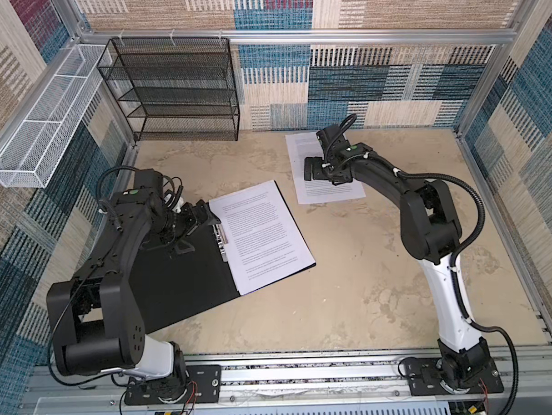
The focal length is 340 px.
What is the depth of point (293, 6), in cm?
92.1
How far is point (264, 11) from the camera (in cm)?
92.9
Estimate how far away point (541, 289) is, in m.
0.91
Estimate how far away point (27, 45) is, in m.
0.78
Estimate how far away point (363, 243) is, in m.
0.96
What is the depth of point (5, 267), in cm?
71.0
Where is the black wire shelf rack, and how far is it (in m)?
(167, 89), 1.123 m
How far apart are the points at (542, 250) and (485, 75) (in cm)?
53.2
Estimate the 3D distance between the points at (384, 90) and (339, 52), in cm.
22.7
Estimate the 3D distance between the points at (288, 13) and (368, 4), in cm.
21.4
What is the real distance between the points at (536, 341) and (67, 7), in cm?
141.4
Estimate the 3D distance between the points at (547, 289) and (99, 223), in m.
1.26
